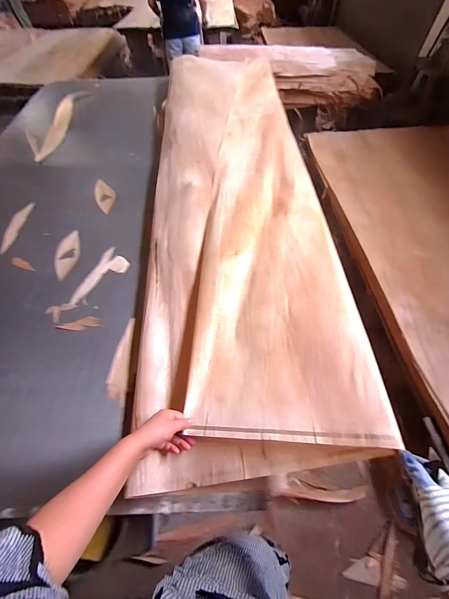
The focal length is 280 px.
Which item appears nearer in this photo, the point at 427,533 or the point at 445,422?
the point at 427,533

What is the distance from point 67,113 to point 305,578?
8.484ft

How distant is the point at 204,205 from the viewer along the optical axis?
95.7 cm

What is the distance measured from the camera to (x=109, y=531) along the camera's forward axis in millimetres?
642

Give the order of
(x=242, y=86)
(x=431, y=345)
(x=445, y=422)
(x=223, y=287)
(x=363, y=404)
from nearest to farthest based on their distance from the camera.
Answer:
(x=363, y=404) < (x=223, y=287) < (x=445, y=422) < (x=431, y=345) < (x=242, y=86)

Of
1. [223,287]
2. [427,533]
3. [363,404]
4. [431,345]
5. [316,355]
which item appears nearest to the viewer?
[427,533]

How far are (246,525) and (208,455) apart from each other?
2.732ft

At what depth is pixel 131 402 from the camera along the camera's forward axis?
64.7 cm

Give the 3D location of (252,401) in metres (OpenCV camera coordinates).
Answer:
(0.055, 0.204, 0.565)

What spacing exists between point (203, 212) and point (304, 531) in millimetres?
1282

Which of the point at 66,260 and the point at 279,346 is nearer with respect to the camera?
the point at 279,346

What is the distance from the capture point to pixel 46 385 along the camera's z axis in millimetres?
695

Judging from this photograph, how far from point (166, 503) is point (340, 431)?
0.351 m

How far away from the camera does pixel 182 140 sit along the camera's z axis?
4.125 feet

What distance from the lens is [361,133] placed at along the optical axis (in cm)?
231.5

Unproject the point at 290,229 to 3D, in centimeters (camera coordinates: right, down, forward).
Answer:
(18.5, -19.8, 79.8)

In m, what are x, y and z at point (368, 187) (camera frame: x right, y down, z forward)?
(0.985, -0.763, 1.942)

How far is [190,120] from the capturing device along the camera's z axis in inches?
52.88

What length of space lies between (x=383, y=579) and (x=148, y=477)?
1109 mm

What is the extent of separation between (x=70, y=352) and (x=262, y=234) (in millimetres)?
619

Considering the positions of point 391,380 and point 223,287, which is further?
point 391,380

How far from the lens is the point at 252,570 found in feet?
1.716

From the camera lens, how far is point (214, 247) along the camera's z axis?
0.837 meters
